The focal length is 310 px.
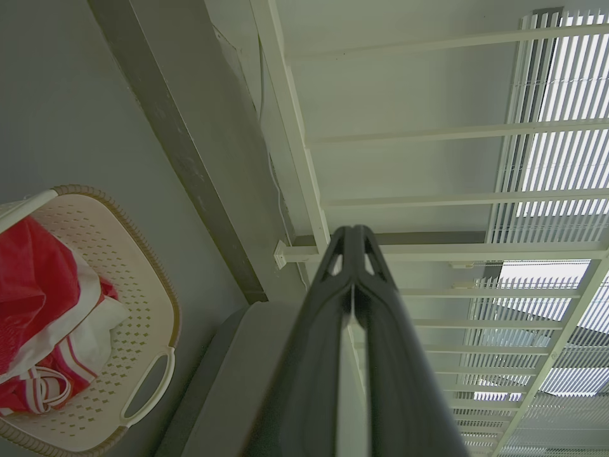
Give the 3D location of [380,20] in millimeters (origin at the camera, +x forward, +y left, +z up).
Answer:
(722, -184, 510)

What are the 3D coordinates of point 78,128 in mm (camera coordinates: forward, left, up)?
(495, 340, 152)

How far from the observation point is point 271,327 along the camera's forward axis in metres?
0.708

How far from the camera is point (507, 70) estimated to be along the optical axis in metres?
0.745

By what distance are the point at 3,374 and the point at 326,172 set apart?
2.964ft

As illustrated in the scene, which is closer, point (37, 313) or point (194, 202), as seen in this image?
point (37, 313)

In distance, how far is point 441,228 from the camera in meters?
1.129

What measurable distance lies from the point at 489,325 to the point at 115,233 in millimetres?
1262

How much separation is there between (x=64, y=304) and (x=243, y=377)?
13.55 inches

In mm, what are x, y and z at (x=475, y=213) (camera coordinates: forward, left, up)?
(1046, -610, 53)

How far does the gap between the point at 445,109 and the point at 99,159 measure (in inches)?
33.17

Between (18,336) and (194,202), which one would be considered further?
(194,202)

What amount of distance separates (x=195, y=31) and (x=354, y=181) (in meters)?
0.644

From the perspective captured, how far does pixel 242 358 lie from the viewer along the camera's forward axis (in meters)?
0.658

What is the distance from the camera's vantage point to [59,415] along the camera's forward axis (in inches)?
16.18

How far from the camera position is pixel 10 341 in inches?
13.94

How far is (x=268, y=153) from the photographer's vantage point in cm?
100.0

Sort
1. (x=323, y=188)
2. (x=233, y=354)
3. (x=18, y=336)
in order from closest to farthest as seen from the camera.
1. (x=18, y=336)
2. (x=233, y=354)
3. (x=323, y=188)

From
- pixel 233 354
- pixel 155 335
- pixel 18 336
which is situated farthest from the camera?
pixel 233 354

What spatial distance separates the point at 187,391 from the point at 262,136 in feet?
2.272

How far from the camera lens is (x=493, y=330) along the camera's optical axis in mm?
1178

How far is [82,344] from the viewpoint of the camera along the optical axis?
44.5cm

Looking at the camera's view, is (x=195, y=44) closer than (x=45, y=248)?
No
